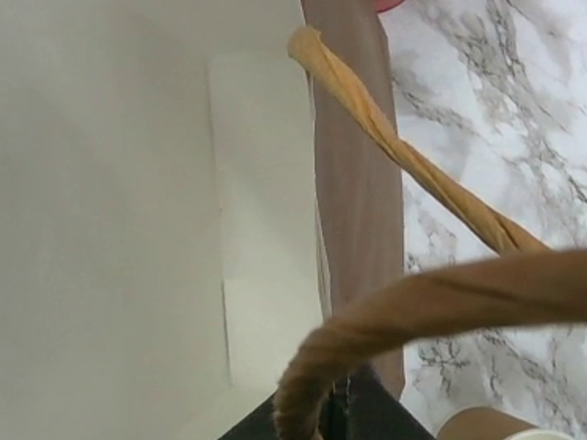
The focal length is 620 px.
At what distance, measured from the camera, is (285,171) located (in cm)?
40.0

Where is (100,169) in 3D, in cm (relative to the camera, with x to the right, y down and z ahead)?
(-11.4, -2.9, 38.7)

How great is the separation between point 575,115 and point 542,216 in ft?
0.26

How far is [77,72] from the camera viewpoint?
383 mm

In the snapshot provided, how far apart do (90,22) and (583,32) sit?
0.33m

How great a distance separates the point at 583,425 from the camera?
0.43 metres

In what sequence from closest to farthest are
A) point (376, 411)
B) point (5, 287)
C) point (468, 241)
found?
point (376, 411), point (5, 287), point (468, 241)

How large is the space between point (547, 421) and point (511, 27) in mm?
286

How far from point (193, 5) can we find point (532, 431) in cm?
32.1

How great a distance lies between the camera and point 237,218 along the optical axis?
0.41 metres

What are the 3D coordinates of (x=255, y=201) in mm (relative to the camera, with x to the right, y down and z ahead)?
(-24, -12, 408)

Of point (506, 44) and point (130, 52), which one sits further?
point (506, 44)

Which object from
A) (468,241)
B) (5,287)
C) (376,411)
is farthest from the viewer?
(468,241)

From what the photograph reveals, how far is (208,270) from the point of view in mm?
410

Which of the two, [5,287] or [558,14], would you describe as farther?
[558,14]

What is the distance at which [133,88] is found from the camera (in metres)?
0.39

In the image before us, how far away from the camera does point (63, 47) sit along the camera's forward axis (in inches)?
15.03

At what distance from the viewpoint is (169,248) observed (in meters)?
0.40

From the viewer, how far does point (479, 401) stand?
0.42m

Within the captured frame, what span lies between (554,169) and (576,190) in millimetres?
23

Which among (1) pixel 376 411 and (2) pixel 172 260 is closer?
(1) pixel 376 411

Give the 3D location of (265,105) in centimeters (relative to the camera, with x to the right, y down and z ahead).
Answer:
(-1.7, -7.2, 40.1)

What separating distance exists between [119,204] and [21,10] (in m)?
0.12
